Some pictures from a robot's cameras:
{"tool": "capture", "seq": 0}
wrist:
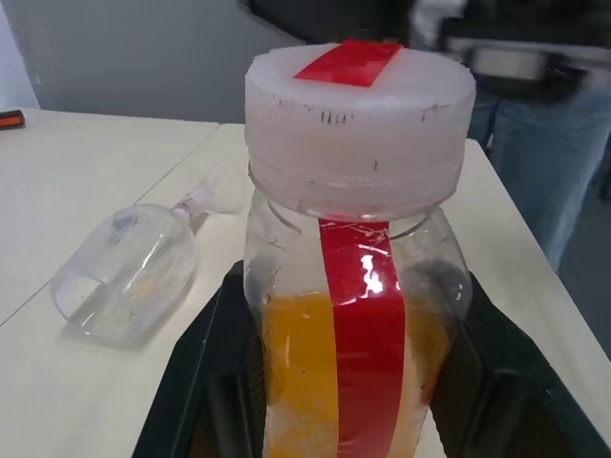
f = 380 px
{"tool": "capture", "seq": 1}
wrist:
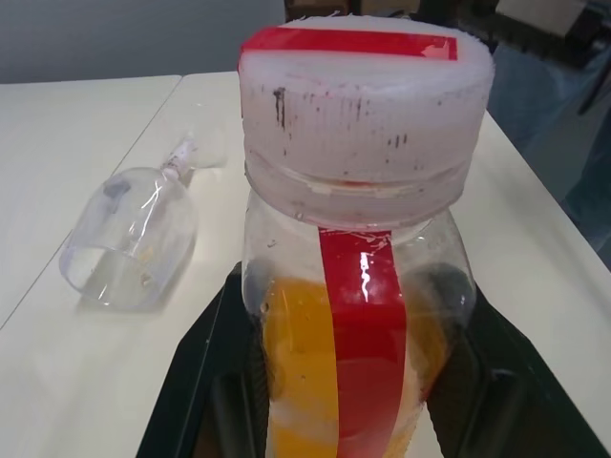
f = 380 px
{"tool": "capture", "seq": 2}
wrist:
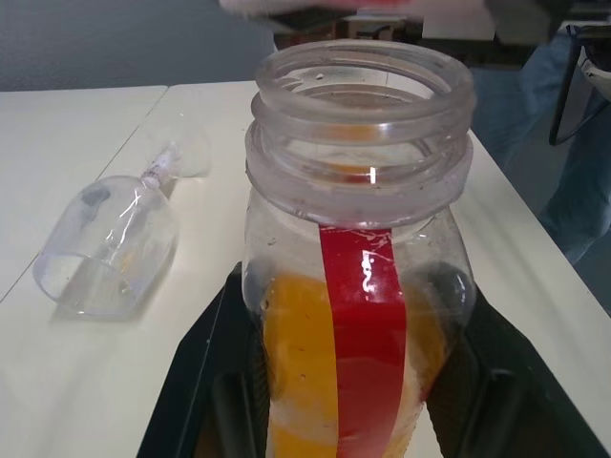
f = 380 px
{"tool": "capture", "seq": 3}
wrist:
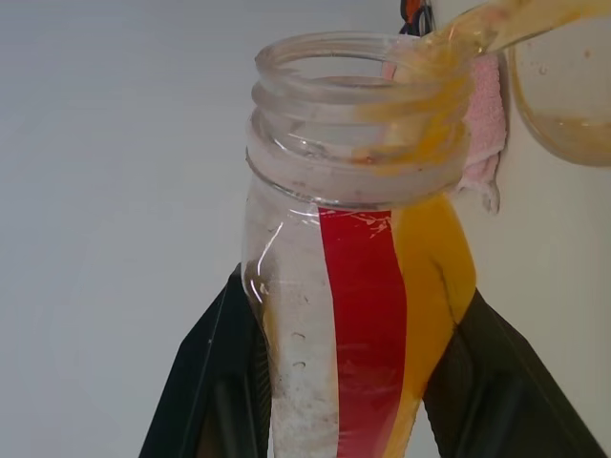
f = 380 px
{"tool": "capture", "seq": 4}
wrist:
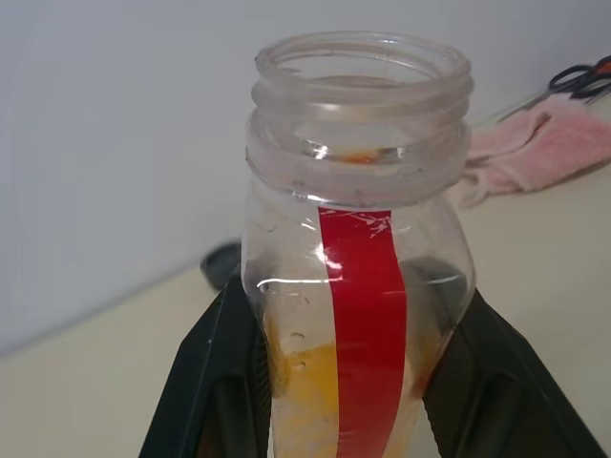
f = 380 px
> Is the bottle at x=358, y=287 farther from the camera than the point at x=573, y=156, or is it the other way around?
The point at x=573, y=156.
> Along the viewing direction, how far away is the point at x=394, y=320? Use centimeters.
About 6.0cm.
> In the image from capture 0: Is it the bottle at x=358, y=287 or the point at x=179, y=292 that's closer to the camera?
The bottle at x=358, y=287.
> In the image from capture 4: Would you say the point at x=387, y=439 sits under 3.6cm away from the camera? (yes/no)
No.
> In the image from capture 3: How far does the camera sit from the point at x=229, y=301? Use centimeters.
About 7.3cm.
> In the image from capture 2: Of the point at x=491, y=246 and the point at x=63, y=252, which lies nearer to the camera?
The point at x=63, y=252.
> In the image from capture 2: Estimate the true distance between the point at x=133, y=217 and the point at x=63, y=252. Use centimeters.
About 4.8cm.
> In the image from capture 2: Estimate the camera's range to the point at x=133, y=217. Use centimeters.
About 25.1cm.
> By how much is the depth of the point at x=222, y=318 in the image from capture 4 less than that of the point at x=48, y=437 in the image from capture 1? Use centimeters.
11.3cm.
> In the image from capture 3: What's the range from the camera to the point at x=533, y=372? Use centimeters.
About 6.2cm.
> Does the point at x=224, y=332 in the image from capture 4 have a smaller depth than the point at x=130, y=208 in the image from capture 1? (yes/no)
Yes.
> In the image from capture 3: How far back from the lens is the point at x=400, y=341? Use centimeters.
About 6.4cm.
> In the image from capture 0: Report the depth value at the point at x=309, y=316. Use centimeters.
About 6.0cm.
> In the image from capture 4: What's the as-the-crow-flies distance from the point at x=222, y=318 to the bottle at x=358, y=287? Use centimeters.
About 2.6cm.
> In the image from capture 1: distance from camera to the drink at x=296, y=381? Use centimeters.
About 6.6cm.
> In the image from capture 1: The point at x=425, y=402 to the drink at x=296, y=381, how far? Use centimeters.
About 2.8cm.
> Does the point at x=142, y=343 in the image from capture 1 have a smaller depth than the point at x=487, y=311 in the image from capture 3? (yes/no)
No.
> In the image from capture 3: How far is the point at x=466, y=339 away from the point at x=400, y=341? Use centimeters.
About 1.1cm.
